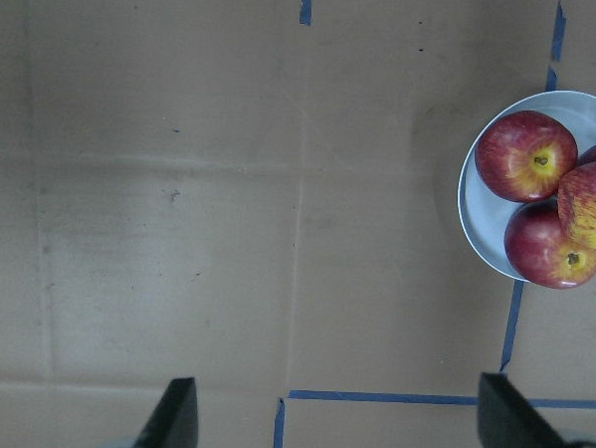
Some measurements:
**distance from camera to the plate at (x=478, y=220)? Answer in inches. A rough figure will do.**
The plate at (x=478, y=220) sits about 18 in away.

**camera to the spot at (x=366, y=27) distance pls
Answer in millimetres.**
That's 417 mm.

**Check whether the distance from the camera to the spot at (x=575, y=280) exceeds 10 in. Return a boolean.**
True

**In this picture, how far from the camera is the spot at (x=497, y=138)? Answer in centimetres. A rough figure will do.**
Looks like 39 cm.

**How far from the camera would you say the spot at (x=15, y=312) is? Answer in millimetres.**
Somewhere near 463 mm.

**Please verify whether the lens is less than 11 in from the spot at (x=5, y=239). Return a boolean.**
False

